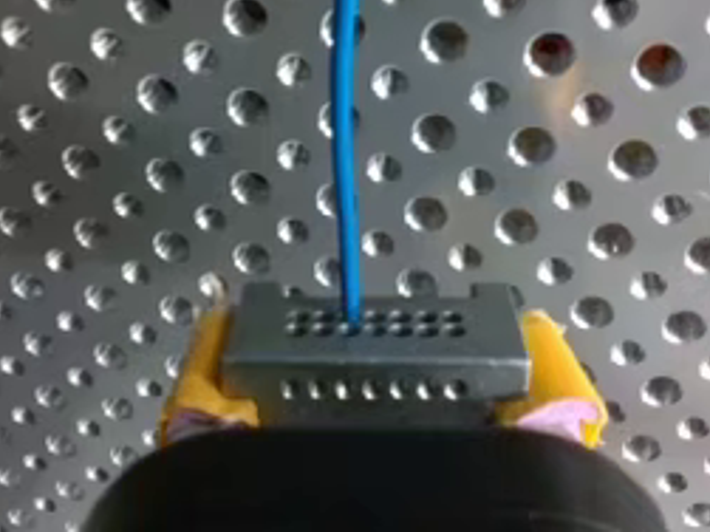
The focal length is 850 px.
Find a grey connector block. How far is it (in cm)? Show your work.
Location: (414, 369)
Edge pixels: (224, 353), (527, 357)
Apparent span = sqrt((527 - 224)^2 + (357 - 353)^2) = 303 px
Real span: about 4.1 cm
Distance = focal length * real span / apparent span = 850 * 4.1 / 303 = 11.5 cm
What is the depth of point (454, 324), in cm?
11.9
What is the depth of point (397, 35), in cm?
16.7
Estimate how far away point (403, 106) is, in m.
0.175
